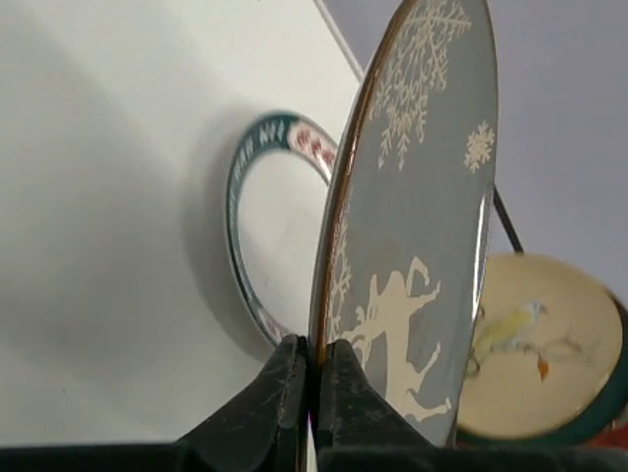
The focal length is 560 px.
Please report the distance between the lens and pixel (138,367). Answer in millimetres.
297 millimetres or so.
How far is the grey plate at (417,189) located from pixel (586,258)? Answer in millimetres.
The distance is about 680 millimetres.
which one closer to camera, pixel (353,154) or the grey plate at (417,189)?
Pixel (353,154) is the nearer one.
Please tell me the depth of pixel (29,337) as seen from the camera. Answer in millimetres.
252 millimetres, roughly.
